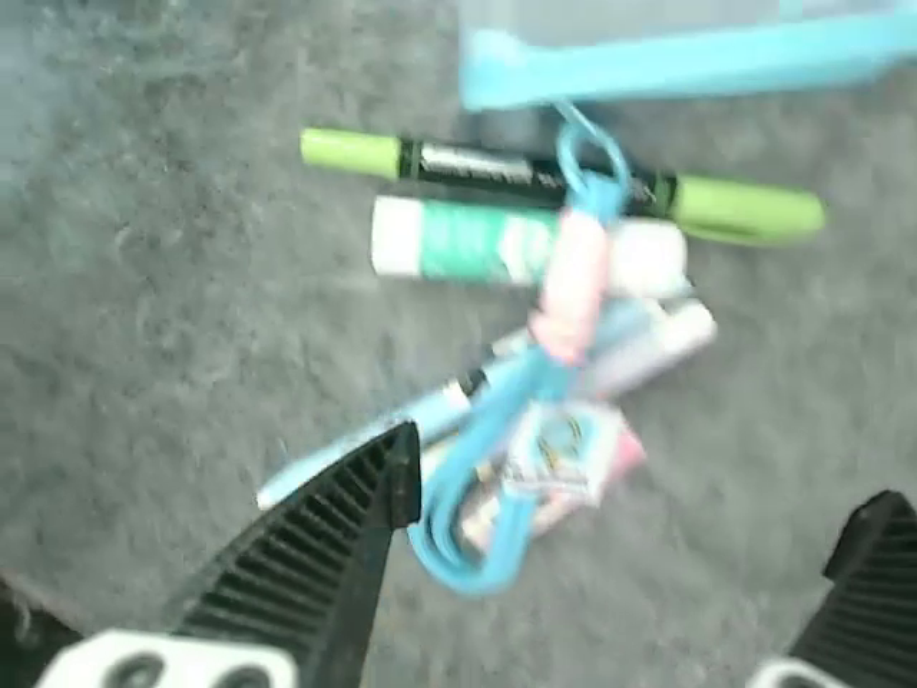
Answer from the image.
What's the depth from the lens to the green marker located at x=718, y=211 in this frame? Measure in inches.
It's about 7 inches away.
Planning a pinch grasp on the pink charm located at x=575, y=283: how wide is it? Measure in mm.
About 16 millimetres across.
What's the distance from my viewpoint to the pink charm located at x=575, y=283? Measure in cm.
The pink charm located at x=575, y=283 sits about 17 centimetres away.
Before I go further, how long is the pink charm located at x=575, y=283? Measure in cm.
My estimate is 4 centimetres.
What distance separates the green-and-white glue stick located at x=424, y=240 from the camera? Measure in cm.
Approximately 18 centimetres.
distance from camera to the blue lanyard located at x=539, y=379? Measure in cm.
Maybe 18 centimetres.
